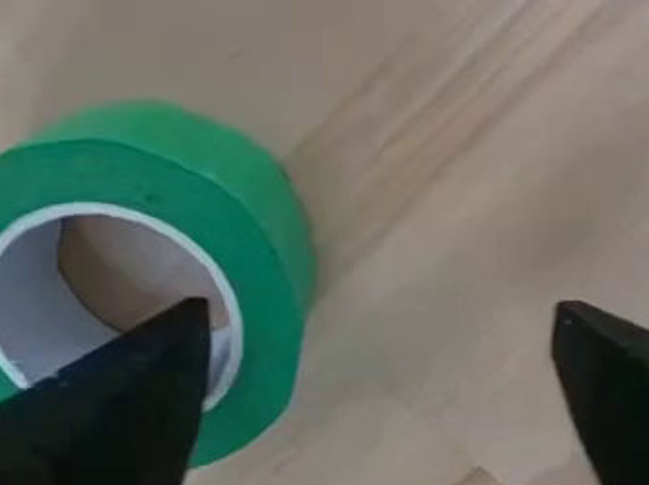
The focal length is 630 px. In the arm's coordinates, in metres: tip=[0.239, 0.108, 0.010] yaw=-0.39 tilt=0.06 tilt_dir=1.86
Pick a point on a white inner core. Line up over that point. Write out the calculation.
White inner core: pixel (220, 363)
Where the gripper would land: (382, 314)
Gap right in the image ≈ -0.025 m
Gap up in the image ≈ 0.001 m
Image right, in the arm's axes = (cos(yaw), sin(yaw)) = (cos(-0.39), sin(-0.39)) = (0.925, -0.380)
Image up, in the arm's axes = (-sin(yaw), cos(yaw)) = (0.380, 0.925)
Move = gap right × image right + gap up × image up = -0.025 × (0.925, -0.380) + 0.001 × (0.380, 0.925) = (-0.023, 0.010) m
New position = tip + move = (0.239, 0.108) + (-0.023, 0.010) = (0.216, 0.118) m
Length of the move = √((-0.023)² + 0.010²) = 0.025 m
Lined up to begin with (within 0.02 m)? 0.025 ≥ 0.02, so no
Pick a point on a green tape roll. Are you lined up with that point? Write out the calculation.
Green tape roll: pixel (119, 272)
Where the gripper would land: (382, 314)
Gap right in the image ≈ -0.049 m
Gap up in the image ≈ 0.008 m
Image right, in the arm's axes = (cos(yaw), sin(yaw)) = (cos(-0.39), sin(-0.39)) = (0.925, -0.380)
Image up, in the arm's axes = (-sin(yaw), cos(yaw)) = (0.380, 0.925)
Move = gap right × image right + gap up × image up = -0.049 × (0.925, -0.380) + 0.008 × (0.380, 0.925) = (-0.042, 0.026) m
New position = tip + move = (0.239, 0.108) + (-0.042, 0.026) = (0.197, 0.134) m
Length of the move = √((-0.042)² + 0.026²) = 0.049 m
Lined up (within 0.02 m)? 0.049 ≥ 0.02, so no
